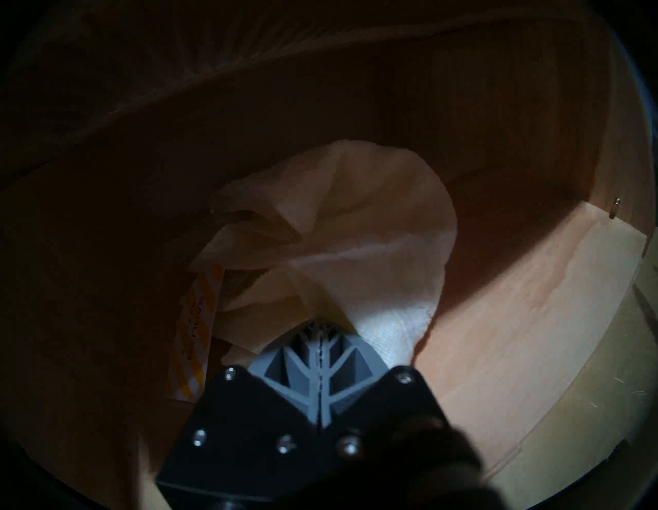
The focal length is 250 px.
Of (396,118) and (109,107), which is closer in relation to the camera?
(109,107)

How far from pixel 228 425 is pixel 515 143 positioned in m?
0.29

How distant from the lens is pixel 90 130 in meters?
0.14

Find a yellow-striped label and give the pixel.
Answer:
(196,327)

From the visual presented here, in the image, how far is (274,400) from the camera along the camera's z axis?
2.65 inches

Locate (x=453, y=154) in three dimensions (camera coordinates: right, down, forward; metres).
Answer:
(0.153, -0.119, 0.284)

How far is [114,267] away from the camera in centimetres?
18.7

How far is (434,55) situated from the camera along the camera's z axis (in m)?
0.24

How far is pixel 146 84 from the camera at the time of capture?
4.89 inches

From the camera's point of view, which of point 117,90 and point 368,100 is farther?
point 368,100

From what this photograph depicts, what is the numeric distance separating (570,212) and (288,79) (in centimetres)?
32.1

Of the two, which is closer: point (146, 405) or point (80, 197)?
point (146, 405)

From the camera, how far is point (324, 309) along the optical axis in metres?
0.13

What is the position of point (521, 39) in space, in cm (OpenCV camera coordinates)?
(16.2, -17.7, 15.1)

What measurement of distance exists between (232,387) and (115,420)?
0.11m

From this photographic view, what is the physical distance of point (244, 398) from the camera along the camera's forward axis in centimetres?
6.7

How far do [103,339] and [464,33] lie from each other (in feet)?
1.29

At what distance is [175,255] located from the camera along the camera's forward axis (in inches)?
9.97
